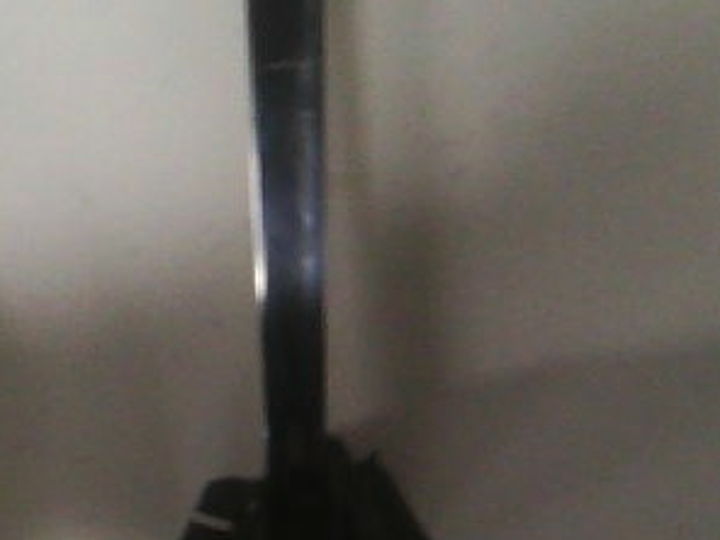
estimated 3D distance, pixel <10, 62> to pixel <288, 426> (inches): 1.8
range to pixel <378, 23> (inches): 4.4
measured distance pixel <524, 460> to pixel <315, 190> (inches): 1.4
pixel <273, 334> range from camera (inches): 4.7
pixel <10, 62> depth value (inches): 4.4
